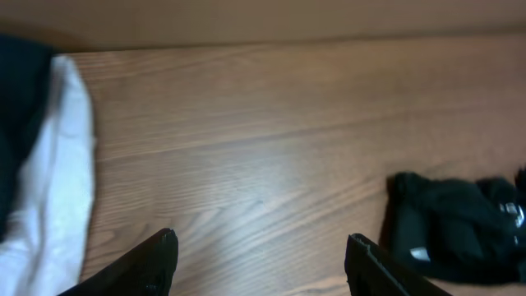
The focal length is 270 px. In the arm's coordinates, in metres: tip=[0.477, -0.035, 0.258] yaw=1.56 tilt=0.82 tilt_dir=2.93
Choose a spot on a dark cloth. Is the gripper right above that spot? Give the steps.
Dark cloth: pixel (25, 54)
Where the gripper would land: (216, 243)
Offset right in the image ≈ -0.188 m
Offset up in the image ≈ 0.155 m
Image right, in the arm's axes = (cos(yaw), sin(yaw)) = (cos(1.56), sin(1.56)) = (0.011, 1.000)
Image up, in the arm's axes = (-sin(yaw), cos(yaw)) = (-1.000, 0.011)
Move = offset right · image right + offset up · image up = -0.188 · (0.011, 1.000) + 0.155 · (-1.000, 0.011) = (-0.157, -0.186) m
Target = tip + move = (0.477, -0.035) + (-0.157, -0.186) = (0.320, -0.221) m
Distance to move = √((-0.157)² + (-0.186)²) = 0.243 m
Lined up (within 0.02 m)? 0.243 ≥ 0.02, so no
